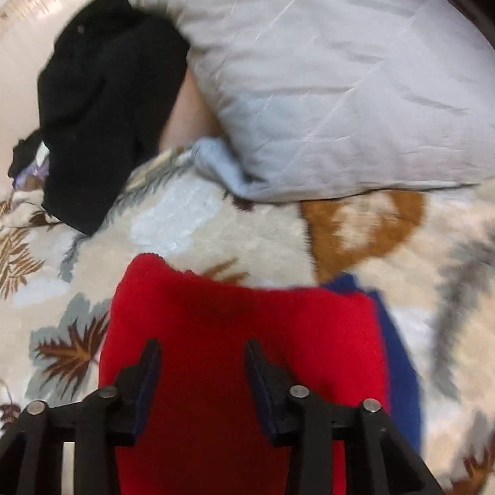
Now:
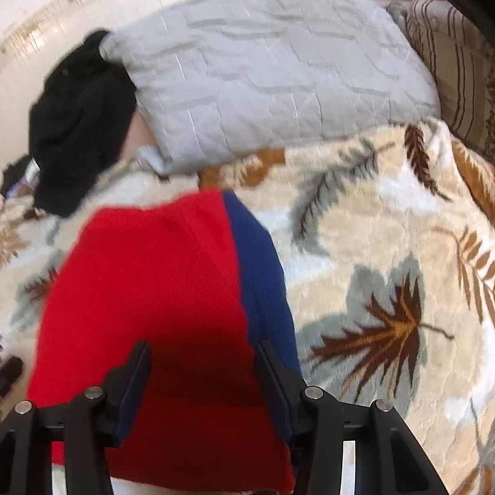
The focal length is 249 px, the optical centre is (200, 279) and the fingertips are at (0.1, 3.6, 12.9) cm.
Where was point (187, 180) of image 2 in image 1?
[284, 217]
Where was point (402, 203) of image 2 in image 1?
out of view
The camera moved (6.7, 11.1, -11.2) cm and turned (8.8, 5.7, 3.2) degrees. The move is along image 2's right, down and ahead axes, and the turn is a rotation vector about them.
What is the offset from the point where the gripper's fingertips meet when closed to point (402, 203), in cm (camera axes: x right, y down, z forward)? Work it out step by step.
In image 1: out of view, so can't triangulate
Estimated depth ≈ 19.4 cm
Right of the camera ≈ 21.8 cm
Down from the camera ≈ -8.2 cm
From the fingertips = (right, down, depth) - fingertips = (21.8, -8.2, 19.4) - (0.1, 3.6, 12.9) = (21.7, -11.8, 6.5) cm
Between the fingers? no
